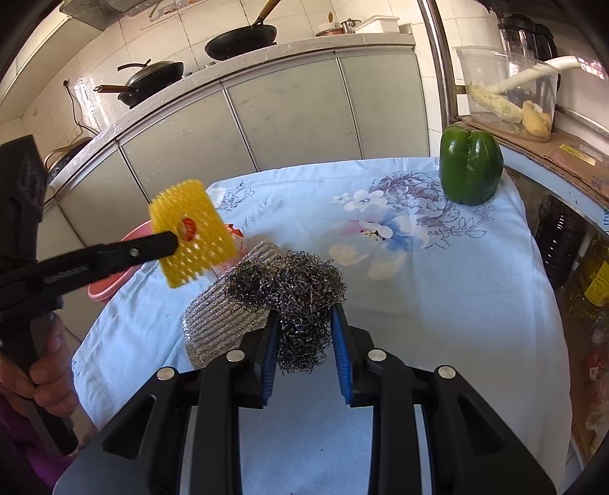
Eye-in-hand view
Guess how far point (x=191, y=122) is from the lens.
58.8 cm
Relative to the camera, is point (x=153, y=130) nearer than point (x=331, y=328)?
No
Depth reading at point (x=135, y=331)?
21.1 cm
What's the as-the-crow-flies distance from point (x=461, y=302) to point (x=331, y=328)?
10.8 cm
dist point (x=153, y=130) to point (x=316, y=136)?
55.4 cm
distance from camera to point (x=316, y=136)?
75.0 cm
Now find how far point (x=191, y=122) is from point (x=357, y=84).
58.3 cm
Is it point (x=357, y=84) or point (x=461, y=302) that's farther from the camera?
Point (x=357, y=84)
